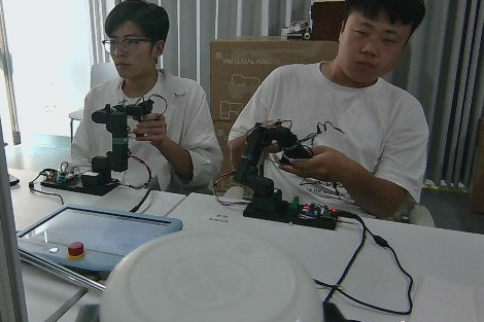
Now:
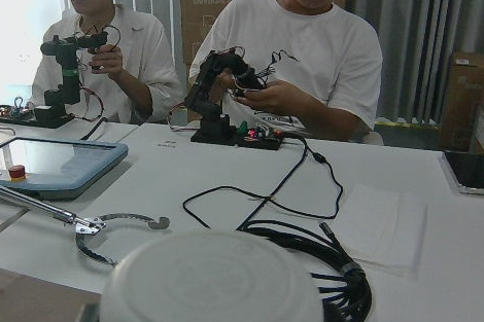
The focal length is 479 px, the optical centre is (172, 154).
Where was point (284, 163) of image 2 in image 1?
[345, 245]
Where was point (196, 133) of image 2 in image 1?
[247, 207]
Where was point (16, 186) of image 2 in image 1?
[75, 265]
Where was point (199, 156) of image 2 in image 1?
[253, 234]
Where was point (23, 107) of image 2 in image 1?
[68, 172]
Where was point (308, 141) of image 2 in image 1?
[365, 221]
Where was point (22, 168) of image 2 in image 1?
[81, 245]
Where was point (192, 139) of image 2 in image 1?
[243, 214]
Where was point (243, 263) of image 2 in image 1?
moved
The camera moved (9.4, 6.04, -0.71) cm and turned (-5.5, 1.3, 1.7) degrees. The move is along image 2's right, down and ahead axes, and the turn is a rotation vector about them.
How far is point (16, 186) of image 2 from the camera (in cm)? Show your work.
In image 1: (75, 265)
Lens distortion: small
Corrected for the turn = (75, 265) rotated by (5.5, -1.3, -1.7) degrees = (68, 221)
Parallax in x = 68 - 16 = 52 px
Pixels from centre = 68 - 172 = -104 px
Depth = (focal length * move right - pixels from centre * move ahead) / parallax = (479 * 9.4 - (-104) * (-0.71)) / 52 = (4502.6 - 73.84) / 52 = 4428.76 / 52 = 85.2 cm
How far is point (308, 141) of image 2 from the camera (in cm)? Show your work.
In image 1: (365, 221)
Lens distortion: small
Corrected for the turn = (365, 221) rotated by (5.5, -1.3, -1.7) degrees = (352, 169)
Parallax in x = 352 - 308 = 44 px
Pixels from centre = 352 - 172 = 180 px
Depth = (focal length * move right - pixels from centre * move ahead) / parallax = (479 * 9.4 - 180 * (-0.71)) / 44 = (4502.6 - (-127.8)) / 44 = 4630.4 / 44 = 105.2 cm
